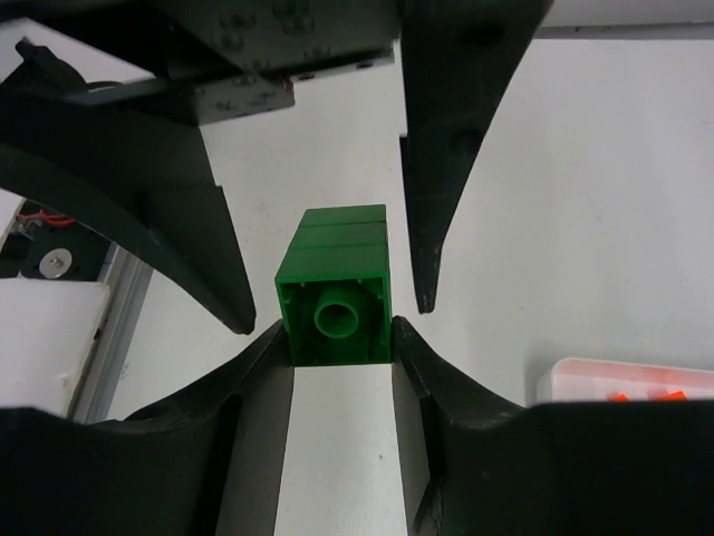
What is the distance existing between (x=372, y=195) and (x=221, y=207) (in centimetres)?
26.9

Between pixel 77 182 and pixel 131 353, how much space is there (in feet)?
1.008

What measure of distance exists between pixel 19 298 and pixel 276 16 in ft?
1.413

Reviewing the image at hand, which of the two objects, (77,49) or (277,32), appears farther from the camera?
(77,49)

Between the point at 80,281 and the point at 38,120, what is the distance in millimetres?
360

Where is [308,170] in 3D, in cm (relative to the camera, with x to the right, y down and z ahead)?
(-5.1, -10.1, 44.0)

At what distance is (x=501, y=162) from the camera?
430 millimetres

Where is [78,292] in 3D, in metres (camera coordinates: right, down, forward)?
(-0.251, 0.019, 0.391)

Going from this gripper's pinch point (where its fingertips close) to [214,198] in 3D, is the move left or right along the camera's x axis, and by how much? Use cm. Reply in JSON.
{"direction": "left", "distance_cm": 4.8}

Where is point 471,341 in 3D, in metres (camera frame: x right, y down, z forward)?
(0.089, 0.056, 0.352)

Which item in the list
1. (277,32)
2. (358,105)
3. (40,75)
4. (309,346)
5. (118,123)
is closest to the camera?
(277,32)

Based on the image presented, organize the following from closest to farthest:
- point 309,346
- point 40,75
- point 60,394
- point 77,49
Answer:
point 309,346 < point 40,75 < point 60,394 < point 77,49

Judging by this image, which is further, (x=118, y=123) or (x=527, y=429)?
(x=118, y=123)

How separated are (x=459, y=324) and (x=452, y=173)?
262 millimetres

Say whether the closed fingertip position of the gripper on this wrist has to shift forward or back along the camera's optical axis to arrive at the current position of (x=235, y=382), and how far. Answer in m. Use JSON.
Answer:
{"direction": "back", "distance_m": 0.058}

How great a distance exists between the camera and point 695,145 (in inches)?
16.65

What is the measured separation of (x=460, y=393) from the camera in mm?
83

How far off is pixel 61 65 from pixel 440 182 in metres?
0.351

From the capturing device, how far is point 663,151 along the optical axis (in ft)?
1.387

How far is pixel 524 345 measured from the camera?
0.347 metres

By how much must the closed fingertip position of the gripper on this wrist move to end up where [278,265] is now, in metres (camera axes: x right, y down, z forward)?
(-0.067, -0.025, 0.245)

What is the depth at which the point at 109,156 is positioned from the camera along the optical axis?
0.107 metres

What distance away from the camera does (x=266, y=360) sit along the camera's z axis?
107 mm

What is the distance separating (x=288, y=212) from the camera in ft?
1.374

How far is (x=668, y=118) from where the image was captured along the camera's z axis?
44.0 centimetres

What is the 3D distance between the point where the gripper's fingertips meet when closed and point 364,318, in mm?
11

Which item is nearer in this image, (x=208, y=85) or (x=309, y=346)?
(x=208, y=85)
